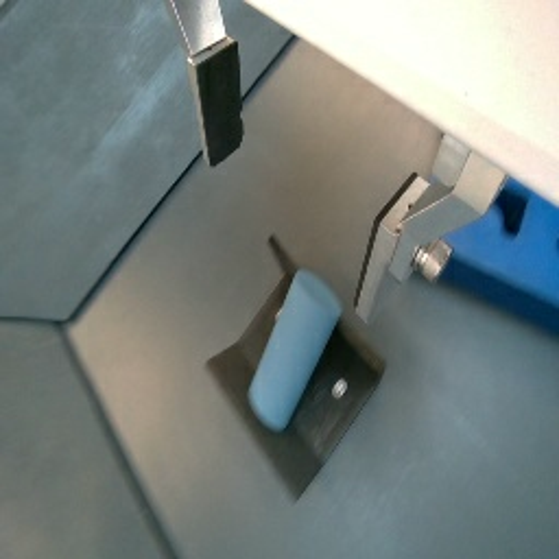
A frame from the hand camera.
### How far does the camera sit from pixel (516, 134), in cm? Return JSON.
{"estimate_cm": 6.6}

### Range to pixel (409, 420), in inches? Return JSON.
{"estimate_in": 11.6}

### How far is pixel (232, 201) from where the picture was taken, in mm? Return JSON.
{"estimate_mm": 393}

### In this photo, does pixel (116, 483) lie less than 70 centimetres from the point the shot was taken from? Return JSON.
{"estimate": true}

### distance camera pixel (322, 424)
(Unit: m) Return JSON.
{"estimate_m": 0.306}

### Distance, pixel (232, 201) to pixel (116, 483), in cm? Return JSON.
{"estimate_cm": 25.0}

